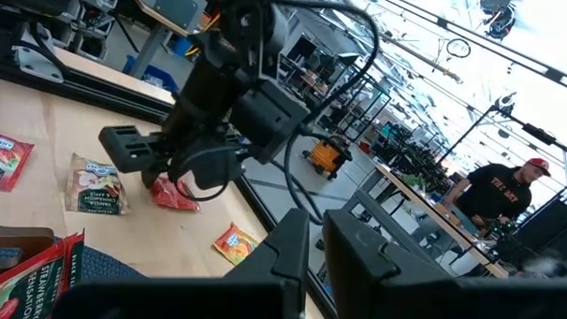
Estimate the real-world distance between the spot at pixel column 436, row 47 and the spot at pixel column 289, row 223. ~460.6 centimetres
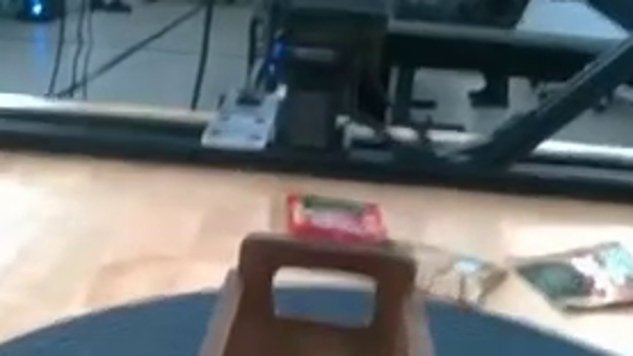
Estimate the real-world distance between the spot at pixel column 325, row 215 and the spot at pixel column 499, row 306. ~14.0 centimetres
